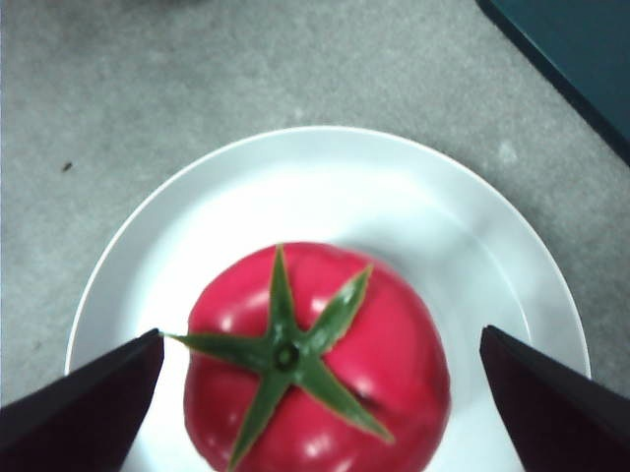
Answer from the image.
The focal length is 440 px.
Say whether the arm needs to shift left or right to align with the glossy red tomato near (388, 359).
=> Right.
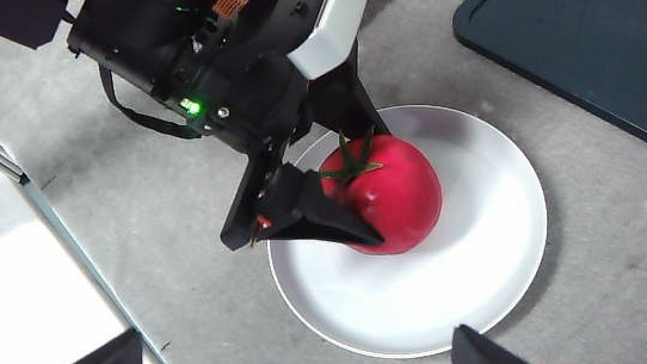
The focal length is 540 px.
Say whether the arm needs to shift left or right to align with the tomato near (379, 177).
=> Right.
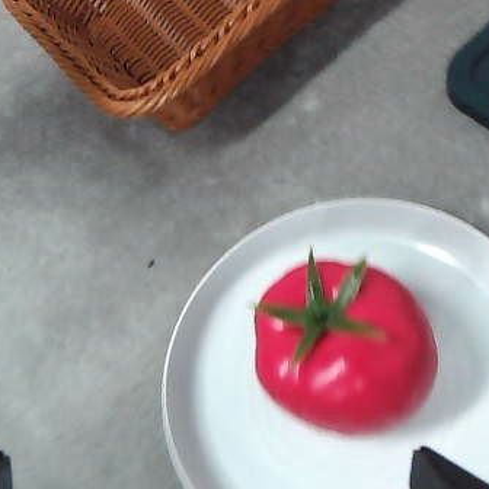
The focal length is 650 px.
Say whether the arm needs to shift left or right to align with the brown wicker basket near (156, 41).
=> Left.
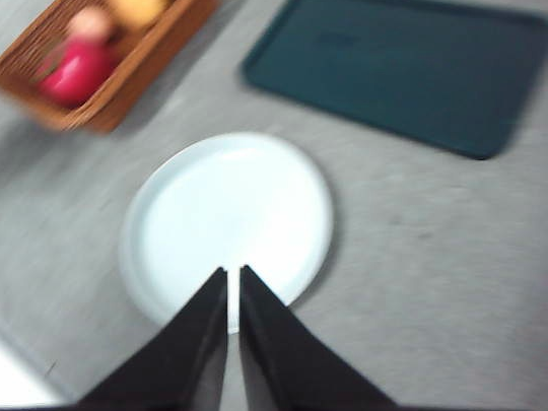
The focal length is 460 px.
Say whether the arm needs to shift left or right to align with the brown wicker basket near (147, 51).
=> Left.
